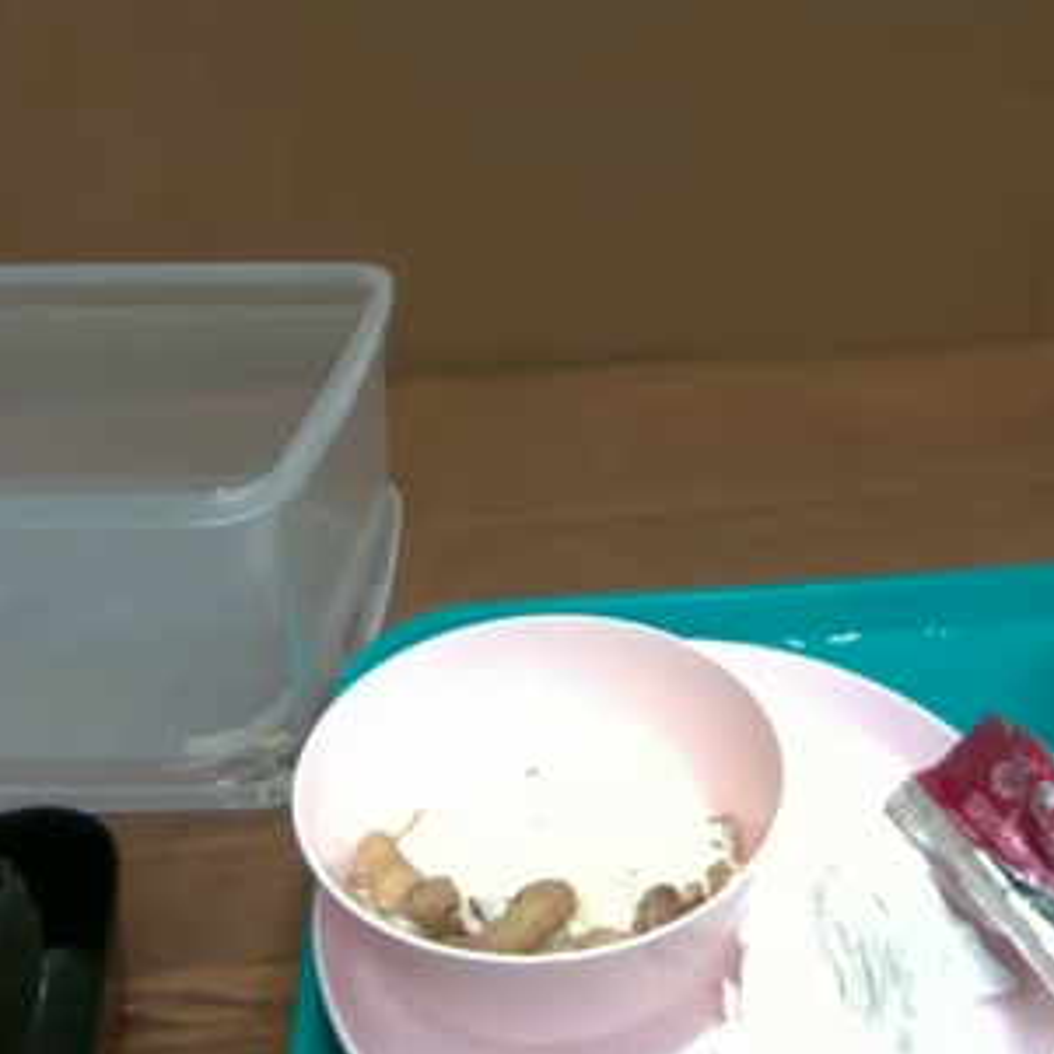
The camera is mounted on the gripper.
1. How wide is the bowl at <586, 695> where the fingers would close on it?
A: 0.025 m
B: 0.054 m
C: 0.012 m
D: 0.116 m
D: 0.116 m
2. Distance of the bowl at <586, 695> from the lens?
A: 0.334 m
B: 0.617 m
A: 0.334 m
